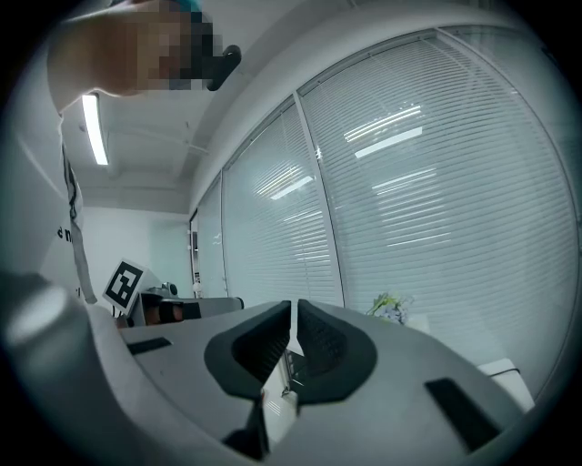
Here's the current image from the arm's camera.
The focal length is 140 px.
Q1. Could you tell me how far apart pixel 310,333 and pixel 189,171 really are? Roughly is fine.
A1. About 4.0 meters

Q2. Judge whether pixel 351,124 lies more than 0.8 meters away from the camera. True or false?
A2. False

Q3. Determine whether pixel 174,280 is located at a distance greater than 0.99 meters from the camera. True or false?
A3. True

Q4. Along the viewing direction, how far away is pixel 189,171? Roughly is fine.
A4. About 2.7 meters

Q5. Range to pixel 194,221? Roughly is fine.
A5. About 2.7 meters

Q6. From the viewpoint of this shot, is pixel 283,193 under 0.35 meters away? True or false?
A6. False

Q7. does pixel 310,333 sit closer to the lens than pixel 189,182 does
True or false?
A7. True

